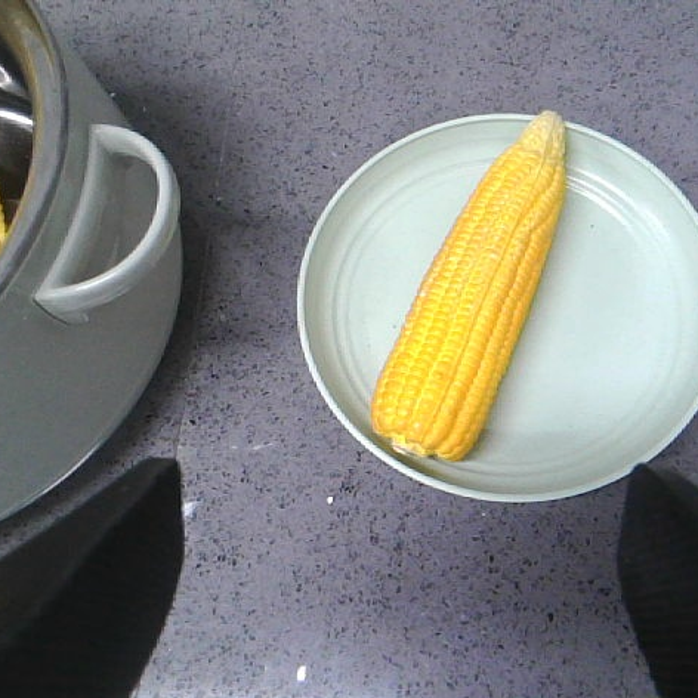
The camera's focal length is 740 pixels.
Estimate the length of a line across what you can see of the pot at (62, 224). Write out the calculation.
Actual size: about 17.7 cm
Edges: (50, 487), (70, 49)
Size in the image = sqrt((70 - 50)^2 + (487 - 49)^2) = 438 px
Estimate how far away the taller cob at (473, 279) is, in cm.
32.4
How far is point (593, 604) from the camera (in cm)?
31.8
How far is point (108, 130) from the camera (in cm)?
26.7
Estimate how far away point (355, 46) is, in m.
0.443
